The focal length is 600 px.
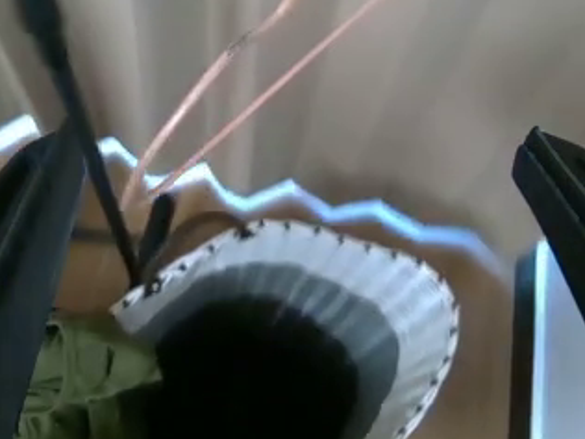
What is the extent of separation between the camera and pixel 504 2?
720 mm

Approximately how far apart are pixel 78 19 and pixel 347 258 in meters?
0.492

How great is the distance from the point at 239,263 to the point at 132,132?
39.0 centimetres

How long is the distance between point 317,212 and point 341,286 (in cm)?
38.2

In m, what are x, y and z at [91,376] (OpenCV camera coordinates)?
(-0.213, 0.166, 0.643)

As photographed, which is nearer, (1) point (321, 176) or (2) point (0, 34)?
(2) point (0, 34)

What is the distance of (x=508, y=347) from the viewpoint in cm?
117.1

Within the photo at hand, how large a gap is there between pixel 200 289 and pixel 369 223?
0.475 metres

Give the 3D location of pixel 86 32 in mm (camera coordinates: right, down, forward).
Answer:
(-293, -266, 828)

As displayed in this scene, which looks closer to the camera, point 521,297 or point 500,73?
point 500,73

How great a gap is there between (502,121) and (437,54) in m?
0.201

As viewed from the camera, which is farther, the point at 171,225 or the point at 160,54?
the point at 171,225

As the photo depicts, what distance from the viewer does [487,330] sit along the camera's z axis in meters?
1.179

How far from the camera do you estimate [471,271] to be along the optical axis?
1.216 metres

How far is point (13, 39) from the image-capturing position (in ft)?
2.937

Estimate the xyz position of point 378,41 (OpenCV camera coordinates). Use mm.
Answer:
(117, -241, 808)

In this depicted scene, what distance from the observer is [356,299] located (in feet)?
2.944

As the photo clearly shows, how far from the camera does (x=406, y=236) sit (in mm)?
1225

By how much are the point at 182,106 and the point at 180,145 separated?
5.64 inches

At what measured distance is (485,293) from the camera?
1.206 meters

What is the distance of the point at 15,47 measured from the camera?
3.013 feet
